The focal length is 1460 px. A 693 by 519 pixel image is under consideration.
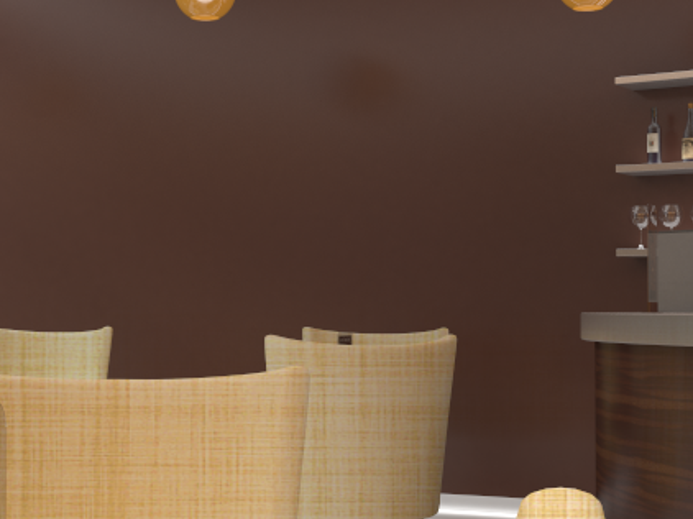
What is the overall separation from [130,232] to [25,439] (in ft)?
19.4

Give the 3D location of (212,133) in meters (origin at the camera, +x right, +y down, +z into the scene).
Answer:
(-0.78, -0.73, 8.40)

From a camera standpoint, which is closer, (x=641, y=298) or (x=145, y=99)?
(x=641, y=298)

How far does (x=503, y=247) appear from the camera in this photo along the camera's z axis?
7904 mm

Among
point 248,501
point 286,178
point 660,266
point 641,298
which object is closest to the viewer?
point 248,501

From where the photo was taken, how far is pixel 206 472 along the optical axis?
261 cm

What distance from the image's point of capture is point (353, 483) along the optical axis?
5.17 metres

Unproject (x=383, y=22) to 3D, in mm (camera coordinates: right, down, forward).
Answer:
(205, -1331, 8179)

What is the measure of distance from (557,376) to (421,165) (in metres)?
1.38

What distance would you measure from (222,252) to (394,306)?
106 centimetres

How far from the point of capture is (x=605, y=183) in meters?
7.67

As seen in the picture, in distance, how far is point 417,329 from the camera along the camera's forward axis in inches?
318

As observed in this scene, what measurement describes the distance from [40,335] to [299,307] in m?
1.53

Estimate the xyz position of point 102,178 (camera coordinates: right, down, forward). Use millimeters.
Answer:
(-1435, -478, 8508)

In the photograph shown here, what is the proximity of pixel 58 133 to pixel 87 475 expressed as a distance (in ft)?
20.1

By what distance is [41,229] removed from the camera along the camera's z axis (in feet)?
28.0

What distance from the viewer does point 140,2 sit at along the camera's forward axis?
8.51 meters

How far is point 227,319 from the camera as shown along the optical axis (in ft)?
27.4

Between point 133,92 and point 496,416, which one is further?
point 133,92

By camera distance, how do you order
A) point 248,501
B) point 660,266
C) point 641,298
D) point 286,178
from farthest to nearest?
point 286,178, point 641,298, point 660,266, point 248,501

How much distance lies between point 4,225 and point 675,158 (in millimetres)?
3874

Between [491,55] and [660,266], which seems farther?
[491,55]

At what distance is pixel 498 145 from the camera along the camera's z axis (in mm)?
7934
